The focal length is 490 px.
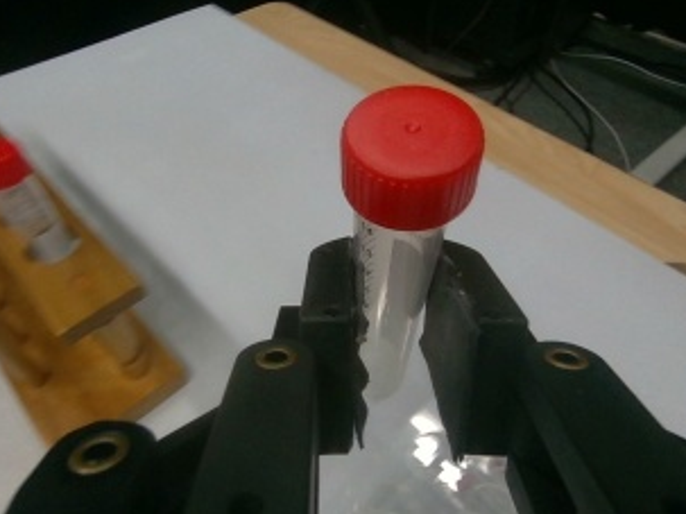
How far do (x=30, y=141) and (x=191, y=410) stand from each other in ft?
0.937

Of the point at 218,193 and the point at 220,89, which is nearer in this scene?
the point at 218,193

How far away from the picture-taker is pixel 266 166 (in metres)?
0.377

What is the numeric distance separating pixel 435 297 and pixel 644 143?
1600 mm

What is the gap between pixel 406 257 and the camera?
7.7 centimetres

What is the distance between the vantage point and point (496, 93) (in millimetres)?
1574

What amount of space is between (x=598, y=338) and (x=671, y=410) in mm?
49

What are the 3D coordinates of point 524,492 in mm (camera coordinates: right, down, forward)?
(26, 34, 71)

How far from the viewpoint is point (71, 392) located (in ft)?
0.791

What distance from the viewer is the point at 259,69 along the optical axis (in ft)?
1.542

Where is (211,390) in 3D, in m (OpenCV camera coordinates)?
(-0.069, 0.070, 0.259)

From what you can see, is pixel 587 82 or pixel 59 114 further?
pixel 587 82

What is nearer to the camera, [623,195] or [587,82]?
[623,195]

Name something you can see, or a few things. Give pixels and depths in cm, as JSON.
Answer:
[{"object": "red cap", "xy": [406, 200], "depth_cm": 5.6}]

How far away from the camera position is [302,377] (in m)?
0.067

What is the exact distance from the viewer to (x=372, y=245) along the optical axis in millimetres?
76

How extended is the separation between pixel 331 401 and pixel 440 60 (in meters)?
1.625

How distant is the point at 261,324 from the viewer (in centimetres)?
28.5
